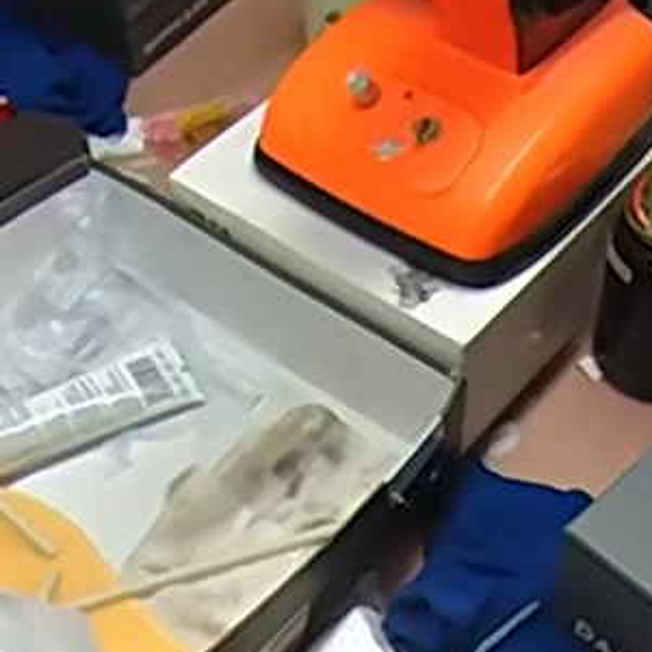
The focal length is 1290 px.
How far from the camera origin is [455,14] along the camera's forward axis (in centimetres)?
70.0

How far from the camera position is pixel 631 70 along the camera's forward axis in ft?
2.461

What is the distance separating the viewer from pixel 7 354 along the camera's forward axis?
788mm

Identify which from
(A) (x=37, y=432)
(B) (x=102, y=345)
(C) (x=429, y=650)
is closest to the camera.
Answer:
(C) (x=429, y=650)

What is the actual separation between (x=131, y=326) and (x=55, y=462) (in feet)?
0.384

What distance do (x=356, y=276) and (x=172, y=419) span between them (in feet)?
0.506

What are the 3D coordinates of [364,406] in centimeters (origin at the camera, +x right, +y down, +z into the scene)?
(2.4, 4.9, 78.3)

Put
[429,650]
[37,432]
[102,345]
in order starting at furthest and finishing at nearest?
[102,345], [37,432], [429,650]

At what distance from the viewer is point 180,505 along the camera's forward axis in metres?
0.727

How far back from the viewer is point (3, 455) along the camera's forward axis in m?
0.761

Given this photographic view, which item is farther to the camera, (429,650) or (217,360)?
(217,360)

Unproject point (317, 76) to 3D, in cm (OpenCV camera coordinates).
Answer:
(-0.5, -14.3, 75.3)

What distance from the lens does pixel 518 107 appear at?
710 millimetres

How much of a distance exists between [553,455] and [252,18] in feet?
1.651

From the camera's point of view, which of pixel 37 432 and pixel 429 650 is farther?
pixel 37 432

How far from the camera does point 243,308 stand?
0.814 metres

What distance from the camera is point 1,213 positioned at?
0.787 meters

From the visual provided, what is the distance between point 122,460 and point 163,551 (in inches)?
2.98

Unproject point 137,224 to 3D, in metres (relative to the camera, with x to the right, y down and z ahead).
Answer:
(-0.119, -0.064, 0.823)

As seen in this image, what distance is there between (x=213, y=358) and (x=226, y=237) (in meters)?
0.089

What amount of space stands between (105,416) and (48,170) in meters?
0.161

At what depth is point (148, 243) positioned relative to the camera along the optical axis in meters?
0.833
